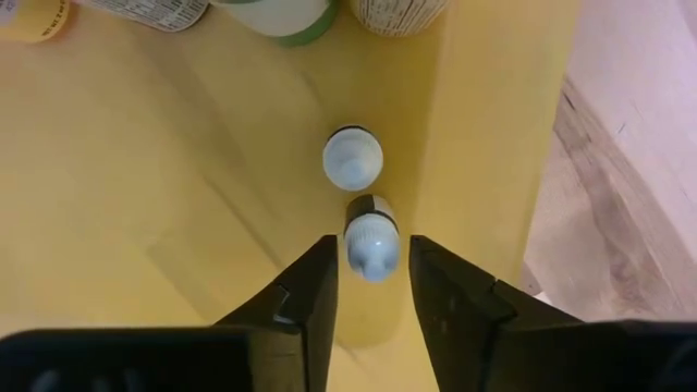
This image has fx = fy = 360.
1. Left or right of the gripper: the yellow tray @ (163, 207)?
left
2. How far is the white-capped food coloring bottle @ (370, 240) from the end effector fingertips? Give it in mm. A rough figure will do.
10
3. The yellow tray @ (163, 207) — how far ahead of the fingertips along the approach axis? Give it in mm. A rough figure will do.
38
